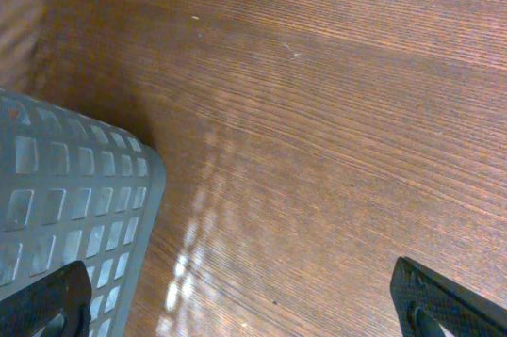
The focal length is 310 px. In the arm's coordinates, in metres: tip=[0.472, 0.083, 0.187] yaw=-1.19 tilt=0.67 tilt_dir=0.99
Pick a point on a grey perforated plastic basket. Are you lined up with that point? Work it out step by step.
Grey perforated plastic basket: at (52, 177)
Spot straight below the gripper: (331, 223)
Offset right in the image ≈ -0.153 m
Offset up in the image ≈ 0.034 m
Image right, in the arm's axes = (cos(yaw), sin(yaw)) = (cos(-1.19), sin(-1.19)) = (0.372, -0.928)
Image up, in the arm's axes = (-sin(yaw), cos(yaw)) = (0.928, 0.372)
Move = offset right × image right + offset up × image up = -0.153 × (0.372, -0.928) + 0.034 × (0.928, 0.372) = (-0.025, 0.155) m
Goal = tip + move = (0.472, 0.083) + (-0.025, 0.155) = (0.447, 0.238) m
Length of the move = √((-0.025)² + 0.155²) = 0.157 m
Lined up (within 0.02 m)? 0.157 ≥ 0.02, so no
